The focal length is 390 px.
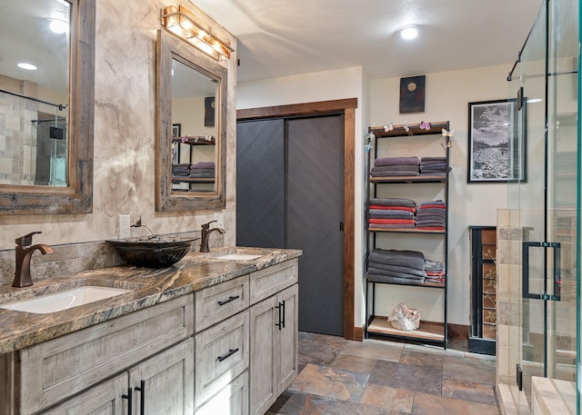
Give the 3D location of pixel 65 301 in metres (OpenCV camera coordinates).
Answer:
(-0.85, 0.36, 1.47)

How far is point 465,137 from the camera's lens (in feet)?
12.1

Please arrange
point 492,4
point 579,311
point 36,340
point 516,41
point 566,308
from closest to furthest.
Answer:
point 36,340, point 579,311, point 566,308, point 492,4, point 516,41

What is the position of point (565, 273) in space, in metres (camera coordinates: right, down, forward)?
(1.10, 0.27, 1.56)

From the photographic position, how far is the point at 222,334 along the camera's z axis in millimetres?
1782

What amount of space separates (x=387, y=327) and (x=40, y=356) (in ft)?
10.5

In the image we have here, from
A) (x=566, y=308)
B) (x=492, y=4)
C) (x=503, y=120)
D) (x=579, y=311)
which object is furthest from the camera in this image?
(x=503, y=120)

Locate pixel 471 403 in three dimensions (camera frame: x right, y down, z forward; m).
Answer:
(1.15, 1.25, 2.48)

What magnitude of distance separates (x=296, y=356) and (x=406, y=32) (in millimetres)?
2437

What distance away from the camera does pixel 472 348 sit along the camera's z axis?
331 cm

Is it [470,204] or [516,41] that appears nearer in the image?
[516,41]

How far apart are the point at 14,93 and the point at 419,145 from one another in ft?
10.8

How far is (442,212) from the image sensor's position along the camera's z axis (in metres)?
3.41

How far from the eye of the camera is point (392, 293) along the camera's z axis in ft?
12.8

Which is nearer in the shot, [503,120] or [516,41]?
[516,41]

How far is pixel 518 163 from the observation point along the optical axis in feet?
7.64

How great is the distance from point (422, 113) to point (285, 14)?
1.82 meters

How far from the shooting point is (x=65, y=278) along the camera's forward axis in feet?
5.22

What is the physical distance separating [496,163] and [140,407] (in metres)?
3.47

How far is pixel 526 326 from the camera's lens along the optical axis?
2125 mm

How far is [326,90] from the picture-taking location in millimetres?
3730

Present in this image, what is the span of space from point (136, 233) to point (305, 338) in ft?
7.14

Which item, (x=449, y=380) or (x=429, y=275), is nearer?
(x=449, y=380)
